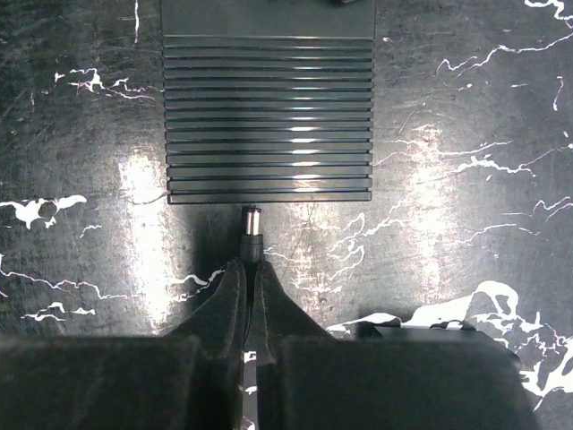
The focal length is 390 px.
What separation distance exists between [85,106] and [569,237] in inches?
7.95

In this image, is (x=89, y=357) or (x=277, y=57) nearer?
(x=89, y=357)

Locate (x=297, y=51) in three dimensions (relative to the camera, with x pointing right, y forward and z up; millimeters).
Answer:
(4, 144, 60)

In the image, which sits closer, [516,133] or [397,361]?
[397,361]

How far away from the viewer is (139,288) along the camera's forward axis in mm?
147

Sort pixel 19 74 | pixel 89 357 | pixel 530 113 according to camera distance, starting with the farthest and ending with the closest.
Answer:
pixel 530 113 → pixel 19 74 → pixel 89 357

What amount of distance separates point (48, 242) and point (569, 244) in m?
0.212

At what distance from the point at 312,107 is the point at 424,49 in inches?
1.89

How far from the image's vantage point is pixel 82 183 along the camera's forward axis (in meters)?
0.139

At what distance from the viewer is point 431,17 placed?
0.150m

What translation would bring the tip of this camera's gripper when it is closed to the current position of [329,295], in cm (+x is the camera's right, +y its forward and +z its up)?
(3.6, 1.2, -1.3)

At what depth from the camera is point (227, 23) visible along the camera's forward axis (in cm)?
13.9

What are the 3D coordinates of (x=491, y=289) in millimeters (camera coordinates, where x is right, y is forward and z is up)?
(87, 170, -32)

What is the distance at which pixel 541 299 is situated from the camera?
17.5 cm

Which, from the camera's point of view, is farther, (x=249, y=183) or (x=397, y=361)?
(x=249, y=183)

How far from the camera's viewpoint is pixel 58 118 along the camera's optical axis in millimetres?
134

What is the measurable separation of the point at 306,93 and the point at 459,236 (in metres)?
0.085

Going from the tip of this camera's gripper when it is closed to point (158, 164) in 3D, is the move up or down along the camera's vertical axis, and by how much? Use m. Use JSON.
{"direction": "up", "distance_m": 0.038}

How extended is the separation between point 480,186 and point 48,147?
16.8cm

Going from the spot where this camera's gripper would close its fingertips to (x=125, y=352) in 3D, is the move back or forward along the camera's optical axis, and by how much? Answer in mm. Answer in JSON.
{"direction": "back", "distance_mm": 116}

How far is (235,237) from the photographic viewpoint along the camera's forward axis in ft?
0.493

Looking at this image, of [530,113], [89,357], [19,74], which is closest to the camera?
[89,357]

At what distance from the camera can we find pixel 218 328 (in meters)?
0.082

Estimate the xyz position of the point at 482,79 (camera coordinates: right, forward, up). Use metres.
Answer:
(0.076, 0.157, 0.053)

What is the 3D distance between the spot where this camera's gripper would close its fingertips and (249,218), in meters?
0.019

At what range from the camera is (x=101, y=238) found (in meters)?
0.142

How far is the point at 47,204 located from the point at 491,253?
0.584 feet
